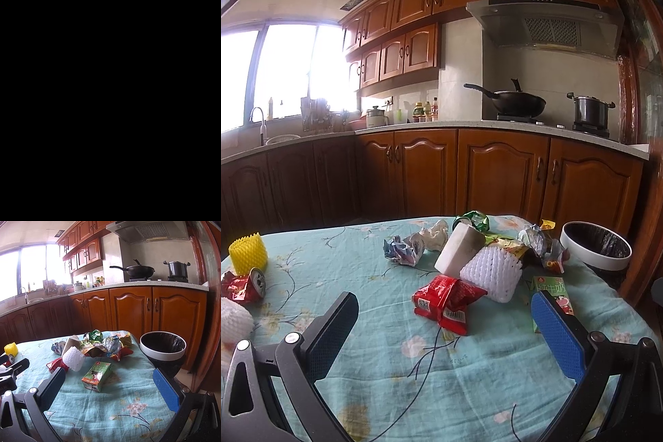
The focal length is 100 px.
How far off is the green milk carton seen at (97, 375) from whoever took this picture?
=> 244 millimetres.
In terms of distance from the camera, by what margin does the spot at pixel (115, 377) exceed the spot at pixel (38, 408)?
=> 222 millimetres.
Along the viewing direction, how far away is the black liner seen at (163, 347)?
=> 471 millimetres.
